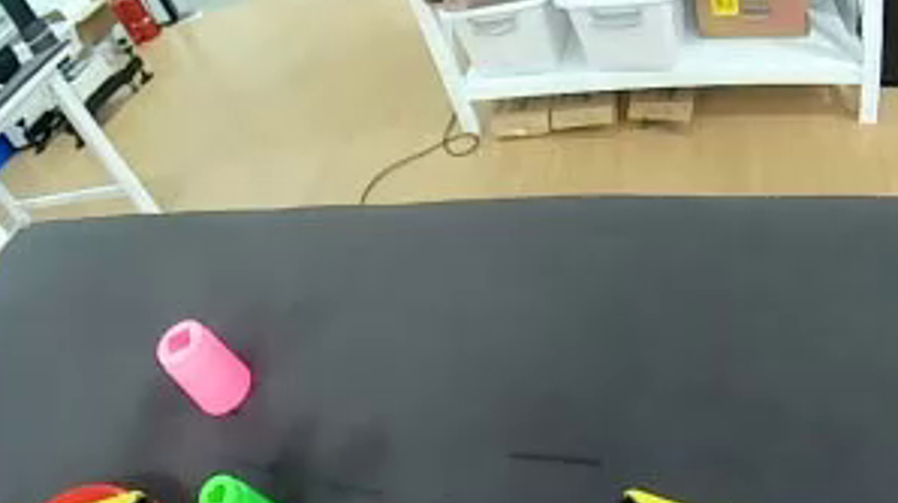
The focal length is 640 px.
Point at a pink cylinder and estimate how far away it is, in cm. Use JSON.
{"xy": [191, 353], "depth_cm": 36.6}
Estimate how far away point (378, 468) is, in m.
0.330
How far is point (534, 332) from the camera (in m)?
0.351
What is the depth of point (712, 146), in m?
1.392
